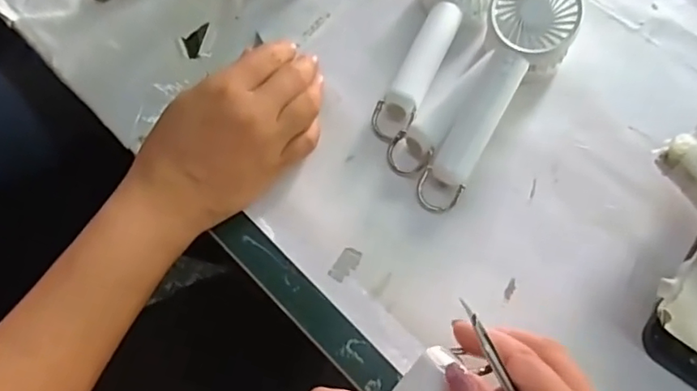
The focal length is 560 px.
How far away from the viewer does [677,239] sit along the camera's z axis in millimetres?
340

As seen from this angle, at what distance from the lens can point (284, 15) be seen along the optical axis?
1.457 ft

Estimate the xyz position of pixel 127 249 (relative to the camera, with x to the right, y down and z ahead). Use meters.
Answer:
(-0.125, 0.031, 0.318)

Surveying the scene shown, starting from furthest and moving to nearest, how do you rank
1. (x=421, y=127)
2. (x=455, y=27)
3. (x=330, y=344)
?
(x=455, y=27)
(x=421, y=127)
(x=330, y=344)

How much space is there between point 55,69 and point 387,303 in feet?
1.020

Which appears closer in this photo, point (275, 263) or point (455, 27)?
point (275, 263)

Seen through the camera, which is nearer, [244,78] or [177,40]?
[244,78]

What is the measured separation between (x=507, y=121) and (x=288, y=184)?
159mm

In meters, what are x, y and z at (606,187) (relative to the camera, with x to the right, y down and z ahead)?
(0.170, -0.005, 0.362)

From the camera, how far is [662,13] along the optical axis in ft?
1.388

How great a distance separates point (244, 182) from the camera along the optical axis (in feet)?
1.144

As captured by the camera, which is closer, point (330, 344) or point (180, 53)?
point (330, 344)

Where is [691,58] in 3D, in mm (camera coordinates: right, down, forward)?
(252, -100, 404)

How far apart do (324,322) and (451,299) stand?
7.9 centimetres

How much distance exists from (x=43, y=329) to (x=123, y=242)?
0.060m

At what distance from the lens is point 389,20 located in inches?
17.18

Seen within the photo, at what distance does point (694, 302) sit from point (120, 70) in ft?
1.360

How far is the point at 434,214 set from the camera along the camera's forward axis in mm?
365

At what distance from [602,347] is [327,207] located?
19.1 centimetres

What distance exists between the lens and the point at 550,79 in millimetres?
399

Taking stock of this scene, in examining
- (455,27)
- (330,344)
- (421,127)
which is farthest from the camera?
(455,27)

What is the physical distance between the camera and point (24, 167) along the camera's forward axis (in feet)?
2.393

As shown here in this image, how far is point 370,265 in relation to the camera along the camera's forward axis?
35.3 centimetres
